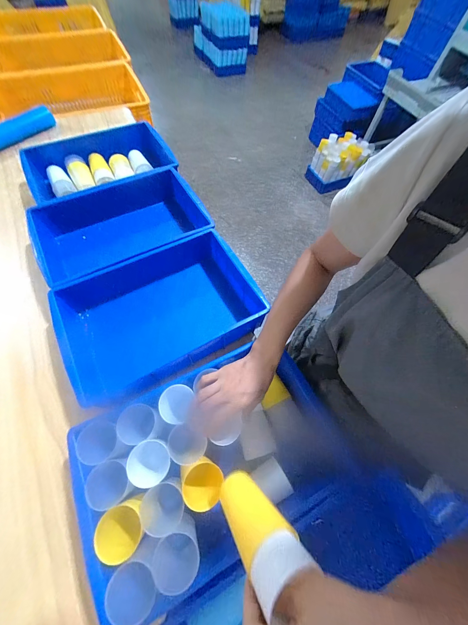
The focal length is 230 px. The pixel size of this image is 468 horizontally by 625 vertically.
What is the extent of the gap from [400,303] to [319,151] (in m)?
2.233

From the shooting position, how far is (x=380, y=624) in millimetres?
189

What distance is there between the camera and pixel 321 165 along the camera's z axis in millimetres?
1876

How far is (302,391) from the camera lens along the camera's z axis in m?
0.464

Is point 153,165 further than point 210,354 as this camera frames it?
Yes

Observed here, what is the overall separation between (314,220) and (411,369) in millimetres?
1863

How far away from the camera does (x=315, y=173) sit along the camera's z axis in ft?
6.473

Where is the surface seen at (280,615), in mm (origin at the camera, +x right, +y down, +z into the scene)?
(40, 260, 202)

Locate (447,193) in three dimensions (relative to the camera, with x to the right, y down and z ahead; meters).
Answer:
(0.159, -0.089, 0.176)

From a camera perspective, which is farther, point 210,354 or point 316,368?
point 210,354

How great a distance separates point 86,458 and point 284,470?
0.321 metres

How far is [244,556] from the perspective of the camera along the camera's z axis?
25.5 cm

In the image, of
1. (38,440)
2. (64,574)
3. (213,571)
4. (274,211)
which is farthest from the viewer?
(274,211)

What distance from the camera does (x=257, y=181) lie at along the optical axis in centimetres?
196.3

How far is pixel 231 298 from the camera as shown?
0.628 metres

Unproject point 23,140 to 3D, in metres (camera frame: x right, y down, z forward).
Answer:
(-0.853, -0.696, 0.951)

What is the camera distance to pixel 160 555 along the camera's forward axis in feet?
1.098

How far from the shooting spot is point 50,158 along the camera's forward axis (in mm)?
809

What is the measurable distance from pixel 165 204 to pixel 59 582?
867 millimetres

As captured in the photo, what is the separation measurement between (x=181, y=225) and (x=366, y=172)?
1.935ft

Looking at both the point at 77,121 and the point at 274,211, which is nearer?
the point at 77,121

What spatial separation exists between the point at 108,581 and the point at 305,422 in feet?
1.200

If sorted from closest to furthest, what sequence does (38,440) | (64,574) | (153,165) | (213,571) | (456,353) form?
1. (456,353)
2. (213,571)
3. (64,574)
4. (38,440)
5. (153,165)
